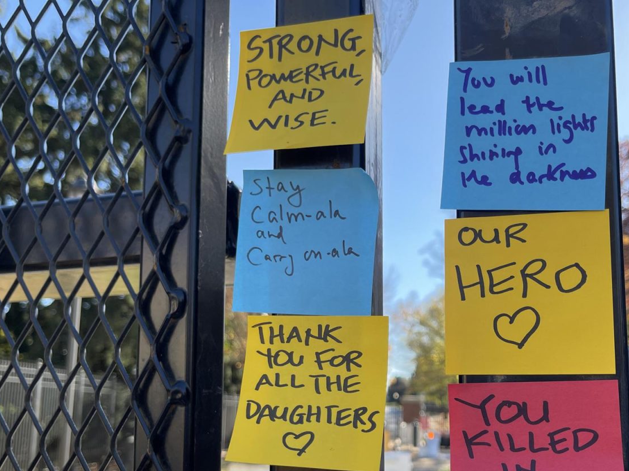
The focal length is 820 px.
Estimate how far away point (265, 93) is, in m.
0.414
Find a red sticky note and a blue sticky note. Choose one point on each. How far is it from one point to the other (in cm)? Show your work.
Red sticky note: pixel (539, 466), depth ≈ 36.0 cm
Blue sticky note: pixel (526, 134), depth ≈ 37.5 cm
Gap in the image plane ≈ 14.8 cm
Depth gap = 37.5 − 36.0 = 1.5 cm
Total distance = √(gap in the image plane² + depth gap²) = √(14.8² + 1.5²) = 14.9 cm
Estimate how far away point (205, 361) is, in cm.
41.2
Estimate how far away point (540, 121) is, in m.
0.375
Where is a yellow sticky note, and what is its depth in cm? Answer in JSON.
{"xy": [529, 296], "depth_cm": 36.8}
